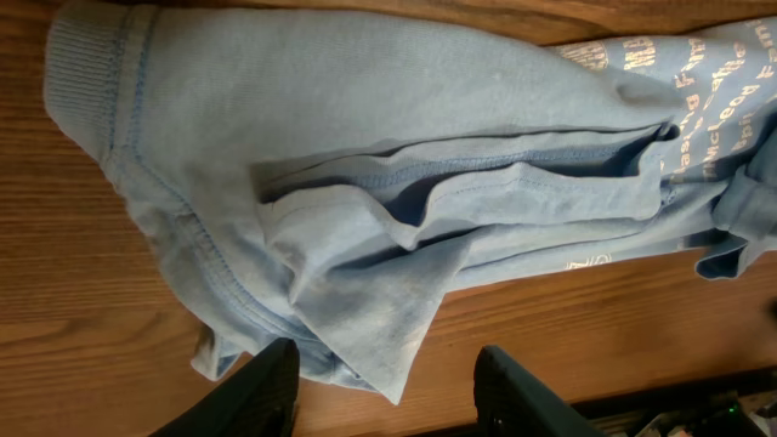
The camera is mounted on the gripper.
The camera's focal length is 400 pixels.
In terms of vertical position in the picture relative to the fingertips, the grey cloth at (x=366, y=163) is further up.
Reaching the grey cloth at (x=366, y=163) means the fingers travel 0.9 cm to the left, 2.4 cm up and 7.8 cm forward.
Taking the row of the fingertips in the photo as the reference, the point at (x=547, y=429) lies below it.
